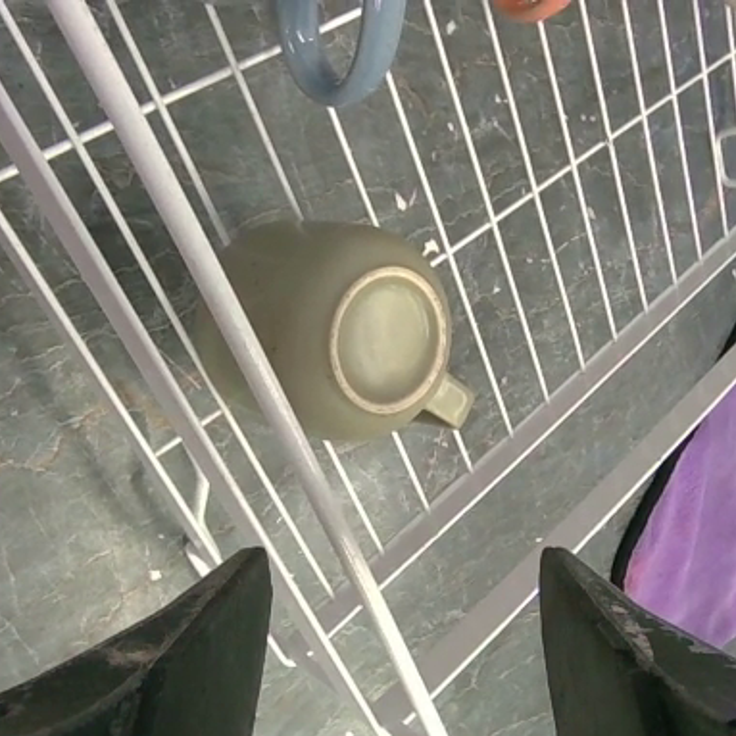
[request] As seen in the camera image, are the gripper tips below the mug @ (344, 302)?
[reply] yes
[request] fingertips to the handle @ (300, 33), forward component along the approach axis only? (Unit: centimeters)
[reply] 13.2 cm
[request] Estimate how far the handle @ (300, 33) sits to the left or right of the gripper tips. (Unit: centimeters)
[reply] left: 2.6 cm
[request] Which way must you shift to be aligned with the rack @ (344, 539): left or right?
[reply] left
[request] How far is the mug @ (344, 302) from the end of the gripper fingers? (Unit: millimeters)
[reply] 74 mm
